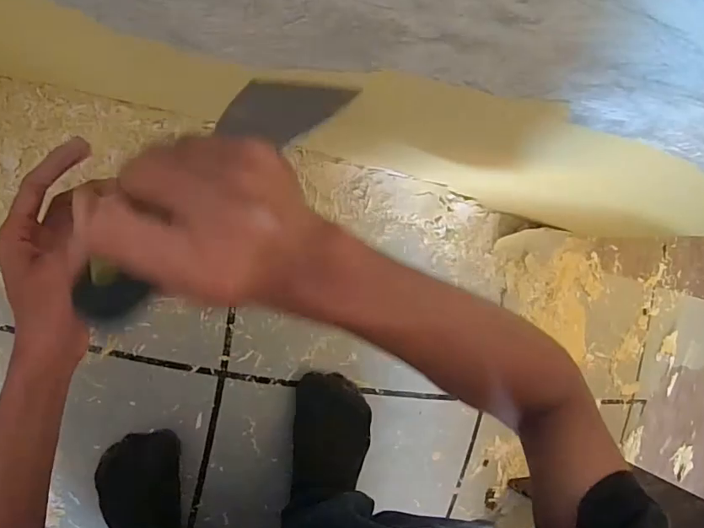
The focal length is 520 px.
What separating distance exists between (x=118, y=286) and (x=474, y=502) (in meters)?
0.686

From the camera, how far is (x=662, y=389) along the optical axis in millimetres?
846

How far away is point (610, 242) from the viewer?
0.762 m

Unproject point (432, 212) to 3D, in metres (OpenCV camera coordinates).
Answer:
(0.099, -0.060, 0.627)

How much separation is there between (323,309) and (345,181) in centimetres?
33.7

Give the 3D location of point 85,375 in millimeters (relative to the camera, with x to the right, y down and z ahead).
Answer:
(-287, 128, 511)

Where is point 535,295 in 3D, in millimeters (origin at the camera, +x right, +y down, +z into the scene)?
(263, 46, 704)

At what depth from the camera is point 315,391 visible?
579 millimetres

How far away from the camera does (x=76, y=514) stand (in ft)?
1.675

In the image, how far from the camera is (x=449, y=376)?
331 millimetres

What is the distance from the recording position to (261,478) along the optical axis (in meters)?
0.581

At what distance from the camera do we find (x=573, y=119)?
0.984 feet

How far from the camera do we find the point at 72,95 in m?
0.464

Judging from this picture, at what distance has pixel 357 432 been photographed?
23.54 inches
